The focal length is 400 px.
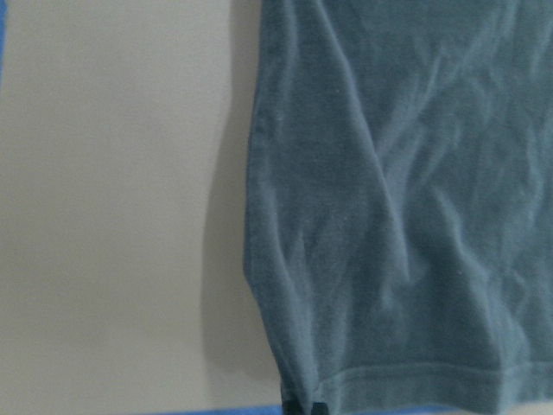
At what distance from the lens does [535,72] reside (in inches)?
8.59

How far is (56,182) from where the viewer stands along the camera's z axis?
0.500 feet

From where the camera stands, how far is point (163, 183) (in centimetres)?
16.4

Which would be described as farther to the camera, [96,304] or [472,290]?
[472,290]

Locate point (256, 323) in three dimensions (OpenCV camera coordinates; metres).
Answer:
(-0.009, 0.050, 0.177)

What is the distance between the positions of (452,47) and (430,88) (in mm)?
25

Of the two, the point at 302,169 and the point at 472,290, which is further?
the point at 472,290

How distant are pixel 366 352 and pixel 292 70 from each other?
0.134 meters

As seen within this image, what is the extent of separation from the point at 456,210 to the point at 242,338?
12.4cm

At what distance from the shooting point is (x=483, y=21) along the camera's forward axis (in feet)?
0.680

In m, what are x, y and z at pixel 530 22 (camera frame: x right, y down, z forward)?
(0.137, -0.101, 0.216)

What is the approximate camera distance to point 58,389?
15.4 cm

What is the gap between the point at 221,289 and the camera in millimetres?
172

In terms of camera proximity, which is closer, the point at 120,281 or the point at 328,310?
the point at 120,281

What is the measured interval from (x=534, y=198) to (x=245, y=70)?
0.171m

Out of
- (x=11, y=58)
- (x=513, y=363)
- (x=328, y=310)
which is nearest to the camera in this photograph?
(x=11, y=58)

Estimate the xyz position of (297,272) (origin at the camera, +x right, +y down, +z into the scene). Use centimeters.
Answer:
(0.9, 2.8, 17.7)

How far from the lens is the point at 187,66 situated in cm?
16.5

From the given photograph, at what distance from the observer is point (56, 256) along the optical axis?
15.3cm

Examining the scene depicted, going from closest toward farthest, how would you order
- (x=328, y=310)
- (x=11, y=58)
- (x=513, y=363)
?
(x=11, y=58) < (x=328, y=310) < (x=513, y=363)

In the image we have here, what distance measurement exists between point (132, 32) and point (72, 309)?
11.1 centimetres

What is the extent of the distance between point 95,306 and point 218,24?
0.125 meters

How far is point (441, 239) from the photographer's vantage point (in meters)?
0.201
